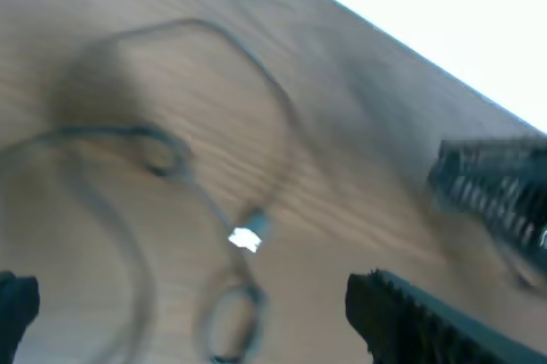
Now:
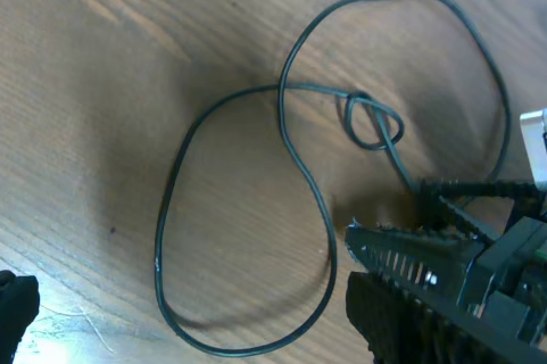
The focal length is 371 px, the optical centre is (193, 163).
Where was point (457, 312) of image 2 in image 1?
on the gripper
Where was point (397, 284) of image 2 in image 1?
on the gripper
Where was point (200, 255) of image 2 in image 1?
out of view
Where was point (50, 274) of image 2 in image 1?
out of view
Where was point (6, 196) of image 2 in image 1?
out of view
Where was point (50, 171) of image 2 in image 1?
out of view
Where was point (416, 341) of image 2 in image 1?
on the gripper
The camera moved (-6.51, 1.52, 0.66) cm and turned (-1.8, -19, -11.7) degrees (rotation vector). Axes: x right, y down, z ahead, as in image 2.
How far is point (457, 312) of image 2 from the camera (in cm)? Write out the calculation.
Same point in image 1: it moves with the camera, so can't triangulate
Depth by eye ≈ 6.9 cm
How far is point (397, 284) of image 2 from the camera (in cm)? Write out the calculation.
Same point in image 1: it moves with the camera, so can't triangulate
Depth by eye ≈ 8.1 cm
